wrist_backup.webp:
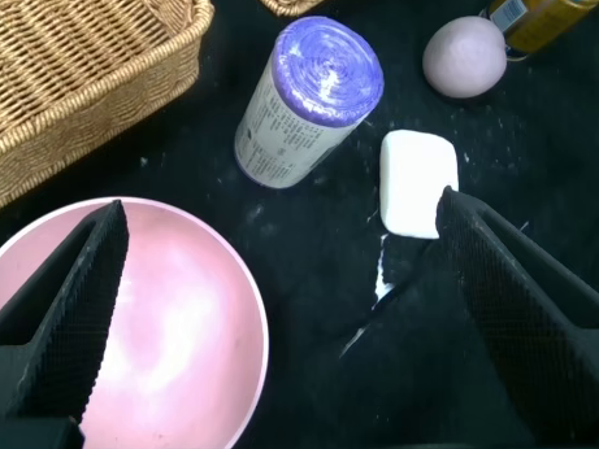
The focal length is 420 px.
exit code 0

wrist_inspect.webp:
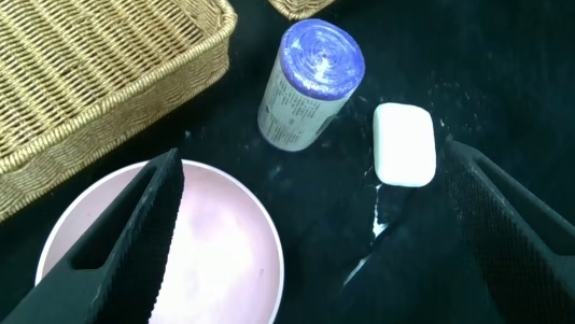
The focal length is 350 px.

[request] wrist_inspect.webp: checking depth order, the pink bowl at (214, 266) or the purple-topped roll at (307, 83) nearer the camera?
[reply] The purple-topped roll is closer to the camera.
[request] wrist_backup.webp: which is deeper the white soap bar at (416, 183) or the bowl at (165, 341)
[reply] The farther one is the white soap bar.
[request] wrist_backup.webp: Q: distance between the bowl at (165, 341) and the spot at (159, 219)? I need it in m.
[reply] Estimated: 0.087 meters.
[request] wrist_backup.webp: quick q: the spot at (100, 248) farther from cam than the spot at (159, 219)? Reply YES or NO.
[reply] NO
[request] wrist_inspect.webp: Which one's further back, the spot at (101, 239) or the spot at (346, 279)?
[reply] My answer is the spot at (346, 279).
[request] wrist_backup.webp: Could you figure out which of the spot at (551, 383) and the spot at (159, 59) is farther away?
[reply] The spot at (159, 59) sits farther back.
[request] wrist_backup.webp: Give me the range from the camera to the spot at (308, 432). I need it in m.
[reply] About 0.286 meters from the camera.
